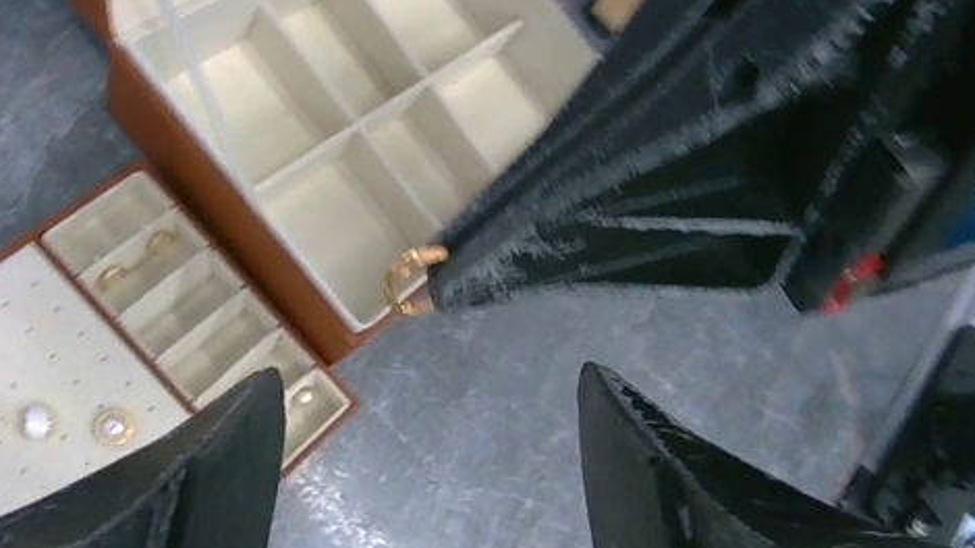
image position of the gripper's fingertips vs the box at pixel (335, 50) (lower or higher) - Lower
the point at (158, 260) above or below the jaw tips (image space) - Above
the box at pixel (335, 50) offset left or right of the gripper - Left: 5.6 cm
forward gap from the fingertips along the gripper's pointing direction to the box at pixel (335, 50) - 31.6 cm
